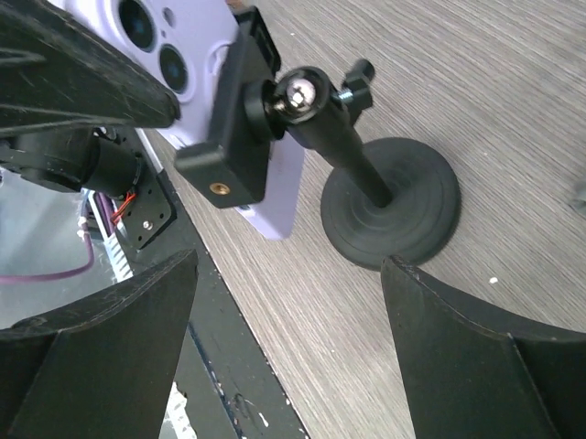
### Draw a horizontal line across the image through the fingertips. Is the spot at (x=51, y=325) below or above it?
Below.

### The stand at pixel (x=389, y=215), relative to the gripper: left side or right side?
Right.

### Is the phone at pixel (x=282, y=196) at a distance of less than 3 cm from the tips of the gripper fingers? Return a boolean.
False

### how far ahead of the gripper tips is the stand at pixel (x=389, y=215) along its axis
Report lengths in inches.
Approximately 4 in.

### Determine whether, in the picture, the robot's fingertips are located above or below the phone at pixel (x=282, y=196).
Below.

